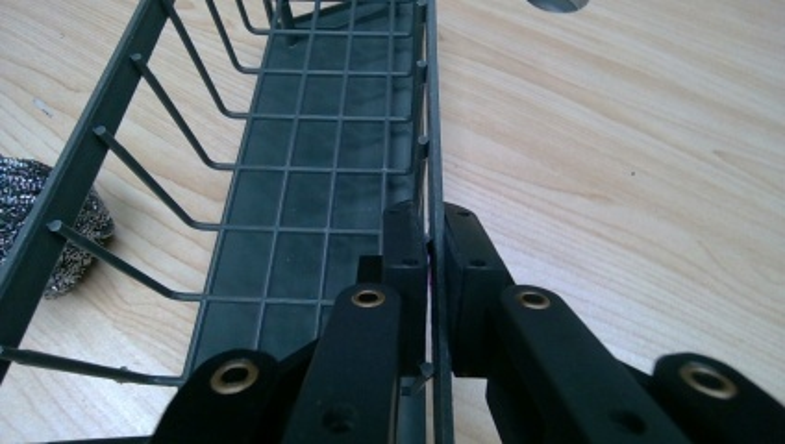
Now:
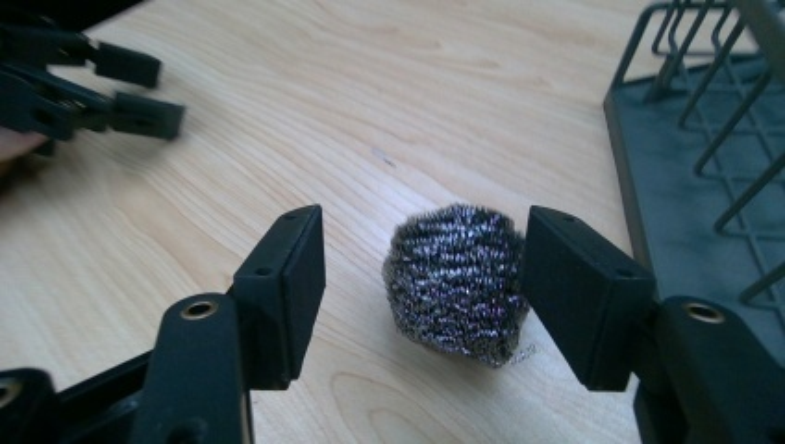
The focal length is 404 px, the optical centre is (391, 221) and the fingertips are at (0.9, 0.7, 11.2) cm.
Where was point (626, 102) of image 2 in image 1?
[277, 46]
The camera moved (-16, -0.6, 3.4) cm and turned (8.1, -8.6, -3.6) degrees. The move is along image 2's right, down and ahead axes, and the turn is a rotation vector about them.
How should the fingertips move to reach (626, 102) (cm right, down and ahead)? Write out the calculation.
Match in image 1: (277, 46)
Lens distortion: small
With the camera's turn undone = (277, 46) rotated by (-8.1, 8.6, 3.6) degrees = (353, 110)
Parallax in x = 353 - 626 = -273 px
Pixels from centre = 353 - 391 = -38 px
Depth = (focal length * move right - pixels from centre * move ahead) / parallax = (404 * (-16) - (-38) * 3.4) / (-273) = (-6464 - (-129.2)) / (-273) = -6334.8 / (-273) = 23.2 cm
Right of the camera = (x - centre x) * depth / focal length = (626 - 391) * 23.2 / 404 = 13.5 cm
Down from the camera = (y - centre y) * depth / focal length = (102 - 221) * 23.2 / 404 = -6.8 cm
Offset = (right, down, depth) - fingertips = (13.5, -6.8, 23.2) - (0.9, 0.7, 11.2) = (12.6, -7.5, 12.0) cm
If I closed now, would that point be between the fingertips? no
